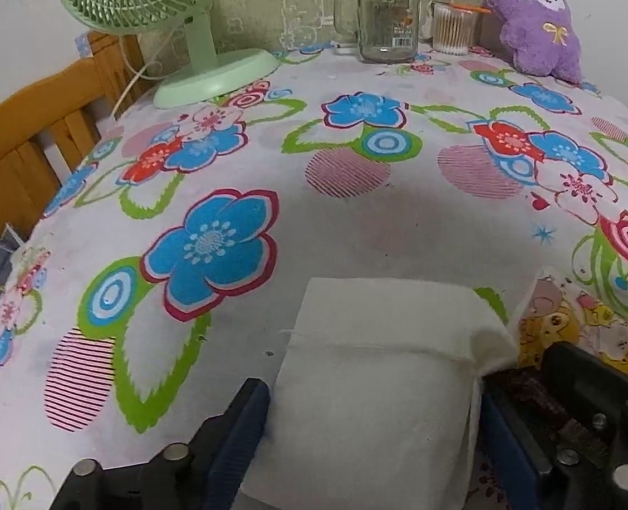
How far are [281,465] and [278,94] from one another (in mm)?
333

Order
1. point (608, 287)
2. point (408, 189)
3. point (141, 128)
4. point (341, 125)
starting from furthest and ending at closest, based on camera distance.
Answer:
point (141, 128) → point (341, 125) → point (408, 189) → point (608, 287)

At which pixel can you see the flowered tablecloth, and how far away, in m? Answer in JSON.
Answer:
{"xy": [366, 217], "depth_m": 0.180}

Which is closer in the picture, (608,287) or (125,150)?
(608,287)

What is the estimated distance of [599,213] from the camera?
163 millimetres

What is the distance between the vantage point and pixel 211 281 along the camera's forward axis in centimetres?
16.6

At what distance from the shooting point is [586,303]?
3.76 inches

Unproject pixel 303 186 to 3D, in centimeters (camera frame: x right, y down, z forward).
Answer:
(-0.7, -4.2, 20.7)

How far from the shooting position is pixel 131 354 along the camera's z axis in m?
0.144

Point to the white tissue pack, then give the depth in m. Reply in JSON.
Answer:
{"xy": [377, 407], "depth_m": 0.092}

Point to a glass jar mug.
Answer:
(388, 17)

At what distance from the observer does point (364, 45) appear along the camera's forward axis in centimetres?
36.4

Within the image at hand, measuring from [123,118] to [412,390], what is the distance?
48.1 centimetres

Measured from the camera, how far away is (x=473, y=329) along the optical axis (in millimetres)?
96

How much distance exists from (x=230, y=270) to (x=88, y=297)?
3.86 inches

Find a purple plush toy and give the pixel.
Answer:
(533, 17)

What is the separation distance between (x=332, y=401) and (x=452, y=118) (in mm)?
247

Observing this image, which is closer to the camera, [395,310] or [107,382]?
[395,310]

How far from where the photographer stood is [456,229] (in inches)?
6.56

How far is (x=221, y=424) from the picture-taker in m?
0.085

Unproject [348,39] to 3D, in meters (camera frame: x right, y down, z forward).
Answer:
(0.039, -0.347, 0.469)
